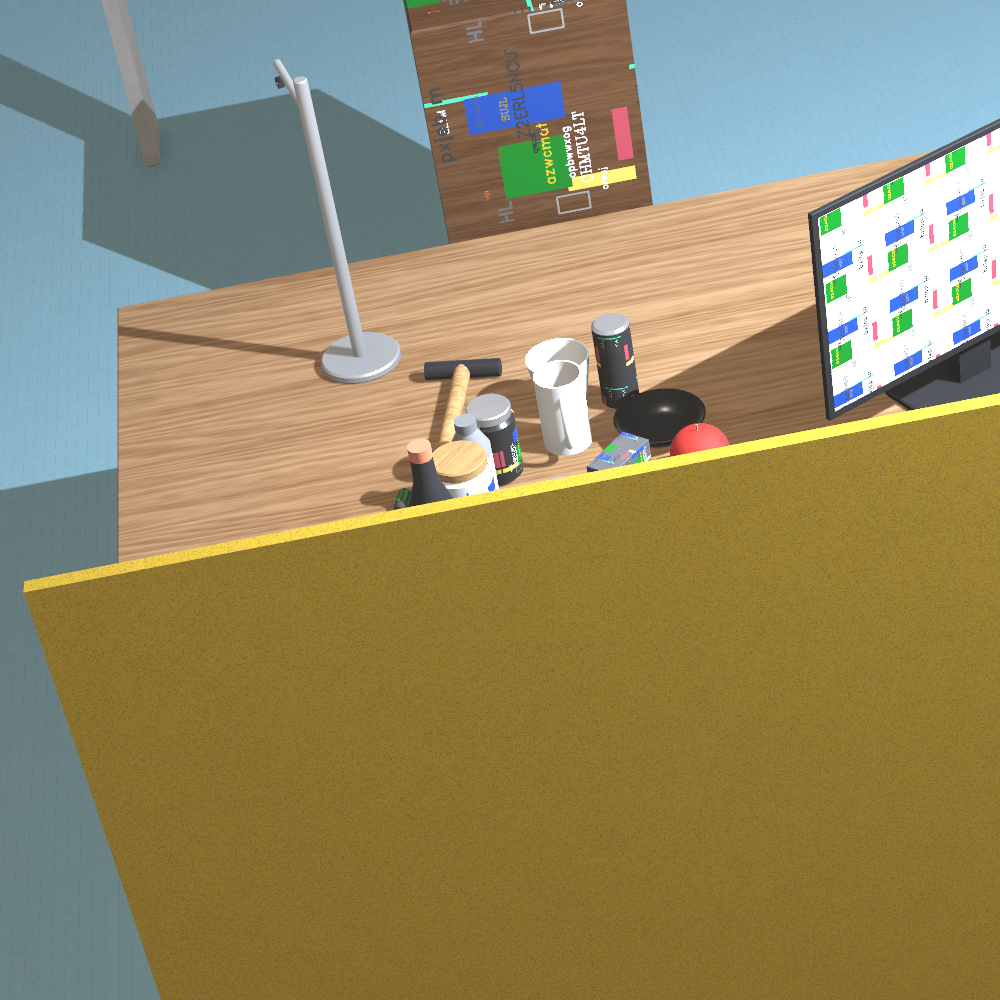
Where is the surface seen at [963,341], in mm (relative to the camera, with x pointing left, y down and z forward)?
(-626, -214, 3496)

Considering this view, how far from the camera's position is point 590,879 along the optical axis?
3218mm

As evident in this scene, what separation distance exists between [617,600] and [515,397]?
792 mm

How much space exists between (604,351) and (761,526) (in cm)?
71.0

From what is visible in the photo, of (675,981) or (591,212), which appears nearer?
(675,981)

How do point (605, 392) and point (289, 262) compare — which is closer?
point (605, 392)

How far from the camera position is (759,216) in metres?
3.986

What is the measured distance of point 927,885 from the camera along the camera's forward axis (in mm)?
3295

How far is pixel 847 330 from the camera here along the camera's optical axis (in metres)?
3.361

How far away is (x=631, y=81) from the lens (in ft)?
14.749

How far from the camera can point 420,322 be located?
389.1 cm

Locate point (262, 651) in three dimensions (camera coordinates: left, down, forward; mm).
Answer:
(270, 172, 2942)

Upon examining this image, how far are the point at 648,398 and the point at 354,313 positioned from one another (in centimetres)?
46.7

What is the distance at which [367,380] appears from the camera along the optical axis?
12.406ft

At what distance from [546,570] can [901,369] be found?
761 mm

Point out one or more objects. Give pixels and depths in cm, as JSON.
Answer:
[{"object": "hammer", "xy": [458, 386], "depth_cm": 369.7}, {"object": "bowl", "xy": [659, 415], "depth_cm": 360.3}]

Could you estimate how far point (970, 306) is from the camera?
11.390ft

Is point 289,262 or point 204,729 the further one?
point 289,262
